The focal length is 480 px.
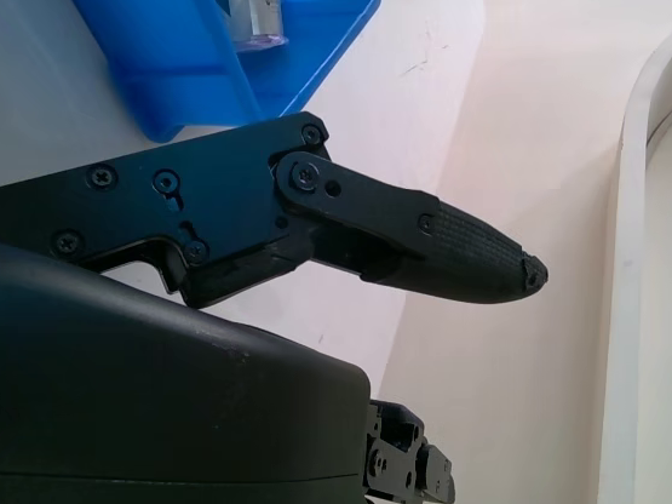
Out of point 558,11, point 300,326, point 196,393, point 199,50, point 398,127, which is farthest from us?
point 558,11

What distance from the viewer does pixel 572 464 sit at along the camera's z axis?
46.1cm

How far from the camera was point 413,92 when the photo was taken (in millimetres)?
524

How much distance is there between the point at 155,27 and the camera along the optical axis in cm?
18.0

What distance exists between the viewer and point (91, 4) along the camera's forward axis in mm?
186

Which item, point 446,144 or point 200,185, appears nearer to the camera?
point 200,185

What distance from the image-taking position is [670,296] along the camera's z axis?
512mm

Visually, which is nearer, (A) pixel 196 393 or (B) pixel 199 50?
(A) pixel 196 393

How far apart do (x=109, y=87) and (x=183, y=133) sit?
0.132ft

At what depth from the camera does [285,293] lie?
348 mm

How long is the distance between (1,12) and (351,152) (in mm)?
281

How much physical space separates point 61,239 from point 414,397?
507 mm

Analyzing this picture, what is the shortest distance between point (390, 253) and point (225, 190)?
35 mm

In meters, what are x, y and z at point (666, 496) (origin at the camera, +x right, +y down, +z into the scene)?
(0.307, 0.227, 0.438)

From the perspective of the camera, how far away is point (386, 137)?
1.564 ft

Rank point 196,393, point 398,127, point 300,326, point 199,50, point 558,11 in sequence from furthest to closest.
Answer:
1. point 558,11
2. point 398,127
3. point 300,326
4. point 199,50
5. point 196,393

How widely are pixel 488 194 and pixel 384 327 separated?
0.753 ft

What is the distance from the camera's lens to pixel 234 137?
0.085 m

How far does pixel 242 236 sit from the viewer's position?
8.3 centimetres

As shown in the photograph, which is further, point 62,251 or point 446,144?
point 446,144

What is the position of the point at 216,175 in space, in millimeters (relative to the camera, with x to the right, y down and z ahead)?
(-21, -13, 82)

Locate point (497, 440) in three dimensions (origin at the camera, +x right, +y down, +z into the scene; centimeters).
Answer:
(16.7, 19.5, 49.1)

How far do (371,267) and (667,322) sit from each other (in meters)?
0.535
